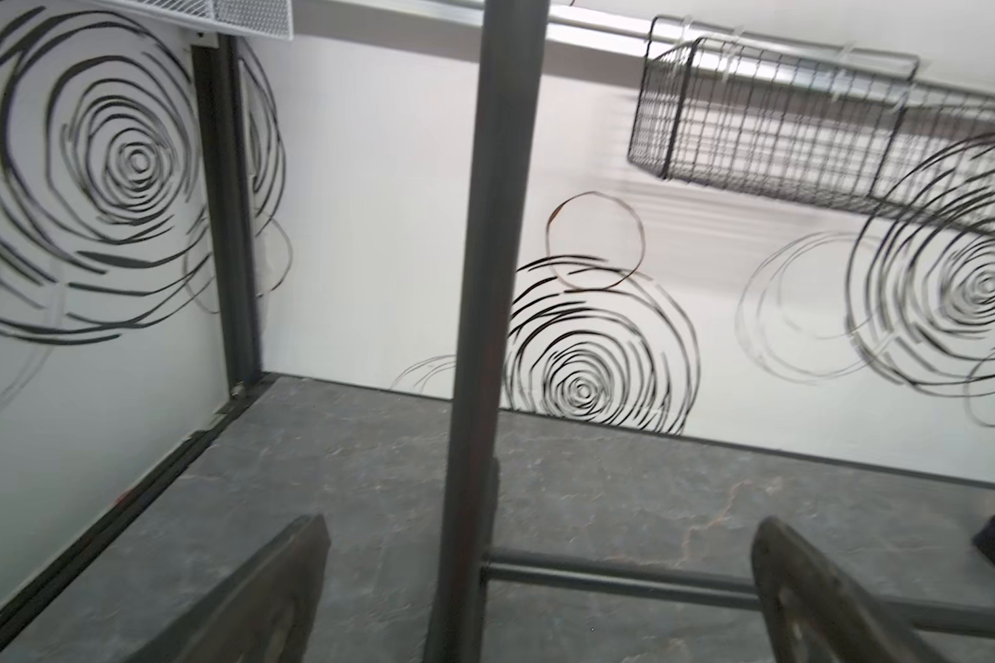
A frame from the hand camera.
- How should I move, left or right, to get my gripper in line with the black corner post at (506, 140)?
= left
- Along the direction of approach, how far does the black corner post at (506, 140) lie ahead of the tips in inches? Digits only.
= 3.9
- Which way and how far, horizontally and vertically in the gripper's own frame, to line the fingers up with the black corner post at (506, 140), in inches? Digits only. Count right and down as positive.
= (-0.5, -2.3)
